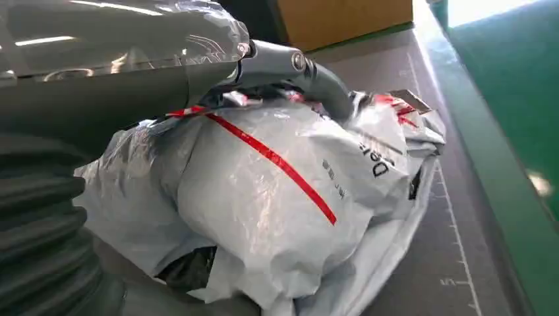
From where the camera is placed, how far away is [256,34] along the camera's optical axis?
30.3 cm

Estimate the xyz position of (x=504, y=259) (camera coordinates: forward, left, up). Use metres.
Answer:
(0.178, -0.140, -0.063)

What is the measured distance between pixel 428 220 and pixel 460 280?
5.0 cm

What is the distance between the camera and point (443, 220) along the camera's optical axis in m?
0.211

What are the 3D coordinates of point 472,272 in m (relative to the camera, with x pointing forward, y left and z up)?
(0.175, -0.118, -0.071)

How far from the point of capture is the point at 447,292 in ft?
0.558

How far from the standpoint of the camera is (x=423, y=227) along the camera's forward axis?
8.35 inches

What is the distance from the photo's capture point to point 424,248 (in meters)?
0.198

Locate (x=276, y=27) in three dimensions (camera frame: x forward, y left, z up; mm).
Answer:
(291, 8, 137)

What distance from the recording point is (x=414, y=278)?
0.599ft

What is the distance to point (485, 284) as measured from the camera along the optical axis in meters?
0.168

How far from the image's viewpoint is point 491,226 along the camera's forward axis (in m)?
0.197

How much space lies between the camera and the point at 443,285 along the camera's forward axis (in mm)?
174
